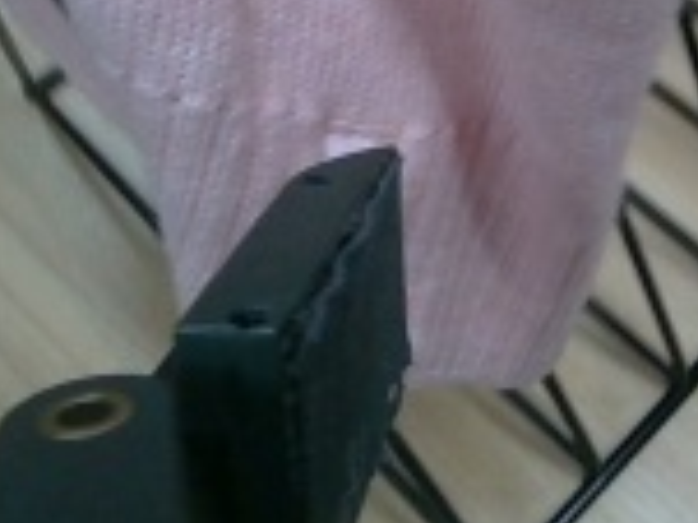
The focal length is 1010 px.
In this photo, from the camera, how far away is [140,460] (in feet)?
0.227

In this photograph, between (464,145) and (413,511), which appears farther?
(413,511)

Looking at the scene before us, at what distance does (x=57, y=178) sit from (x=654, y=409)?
17.1 centimetres

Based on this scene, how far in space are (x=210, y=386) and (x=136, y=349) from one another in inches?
7.84

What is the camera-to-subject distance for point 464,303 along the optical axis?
0.159m

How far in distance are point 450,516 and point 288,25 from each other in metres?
0.132

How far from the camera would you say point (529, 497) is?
0.771ft

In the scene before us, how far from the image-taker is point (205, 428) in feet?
0.246

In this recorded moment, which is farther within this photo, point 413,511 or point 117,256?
point 117,256

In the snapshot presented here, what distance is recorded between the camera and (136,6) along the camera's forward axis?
0.468 feet

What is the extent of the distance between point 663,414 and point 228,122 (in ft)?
0.453

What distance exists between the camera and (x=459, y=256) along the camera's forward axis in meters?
0.155

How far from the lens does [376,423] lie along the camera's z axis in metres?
0.092

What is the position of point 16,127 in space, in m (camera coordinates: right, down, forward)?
(-0.090, -0.038, 0.305)

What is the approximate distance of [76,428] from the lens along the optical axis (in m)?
0.073

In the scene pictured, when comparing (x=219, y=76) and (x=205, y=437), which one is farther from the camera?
(x=219, y=76)

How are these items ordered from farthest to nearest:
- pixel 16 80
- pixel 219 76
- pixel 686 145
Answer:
pixel 16 80
pixel 686 145
pixel 219 76

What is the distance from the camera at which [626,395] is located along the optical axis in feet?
0.789

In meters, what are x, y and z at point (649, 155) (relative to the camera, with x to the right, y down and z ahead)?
(0.083, -0.029, 0.268)

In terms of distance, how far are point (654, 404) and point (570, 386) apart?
2.1 centimetres

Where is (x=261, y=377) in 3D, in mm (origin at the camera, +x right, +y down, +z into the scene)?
(-5, 8, 73)

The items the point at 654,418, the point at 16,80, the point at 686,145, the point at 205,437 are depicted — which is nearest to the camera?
the point at 205,437
